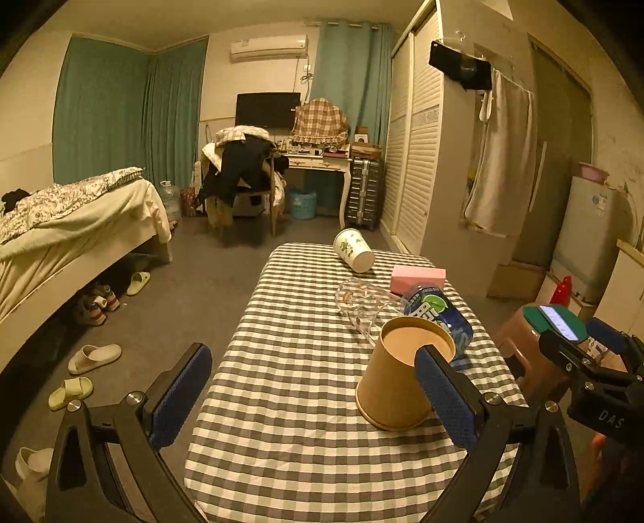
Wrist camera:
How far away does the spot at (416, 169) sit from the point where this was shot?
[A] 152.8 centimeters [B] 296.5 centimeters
A

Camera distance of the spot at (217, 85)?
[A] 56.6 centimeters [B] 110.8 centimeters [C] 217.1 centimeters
C

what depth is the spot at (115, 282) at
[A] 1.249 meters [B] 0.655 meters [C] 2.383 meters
A

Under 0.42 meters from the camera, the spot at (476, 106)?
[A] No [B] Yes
A

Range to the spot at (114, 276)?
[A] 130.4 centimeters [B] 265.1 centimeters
A

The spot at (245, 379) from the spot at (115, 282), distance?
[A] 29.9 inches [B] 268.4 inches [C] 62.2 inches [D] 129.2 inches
C

